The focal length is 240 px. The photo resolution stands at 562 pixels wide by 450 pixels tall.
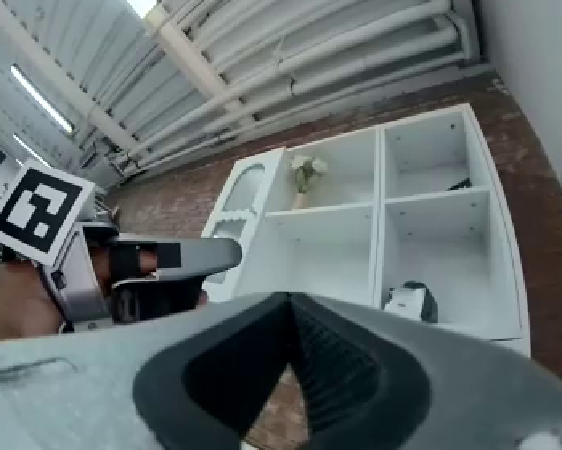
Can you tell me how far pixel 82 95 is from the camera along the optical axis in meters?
2.337

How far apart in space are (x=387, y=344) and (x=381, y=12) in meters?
1.757

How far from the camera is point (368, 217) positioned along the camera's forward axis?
2.272ft

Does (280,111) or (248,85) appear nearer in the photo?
(248,85)

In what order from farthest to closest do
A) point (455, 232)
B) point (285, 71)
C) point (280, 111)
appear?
point (280, 111) > point (285, 71) > point (455, 232)

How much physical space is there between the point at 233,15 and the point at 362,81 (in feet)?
3.439

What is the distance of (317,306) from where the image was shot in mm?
105

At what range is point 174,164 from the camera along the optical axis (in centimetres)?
268.0

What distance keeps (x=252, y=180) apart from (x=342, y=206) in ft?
1.546

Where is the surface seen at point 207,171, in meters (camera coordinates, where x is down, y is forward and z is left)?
(-0.478, 2.147, 0.677)

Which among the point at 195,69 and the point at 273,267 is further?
the point at 195,69

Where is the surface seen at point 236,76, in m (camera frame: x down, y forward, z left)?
(-1.224, 1.760, 0.388)

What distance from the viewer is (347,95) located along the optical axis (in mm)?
1332

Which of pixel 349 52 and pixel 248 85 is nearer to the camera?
pixel 349 52

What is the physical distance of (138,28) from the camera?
4.811 ft

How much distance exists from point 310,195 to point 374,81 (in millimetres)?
794

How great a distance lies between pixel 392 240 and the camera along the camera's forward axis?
0.646 meters

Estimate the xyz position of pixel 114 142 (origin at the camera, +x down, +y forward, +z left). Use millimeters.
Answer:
(-1053, 2907, 2358)

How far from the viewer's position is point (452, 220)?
598mm

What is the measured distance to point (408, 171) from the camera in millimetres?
873

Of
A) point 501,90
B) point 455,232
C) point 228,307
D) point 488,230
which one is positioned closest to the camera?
point 228,307

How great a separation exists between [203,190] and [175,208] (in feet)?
1.152
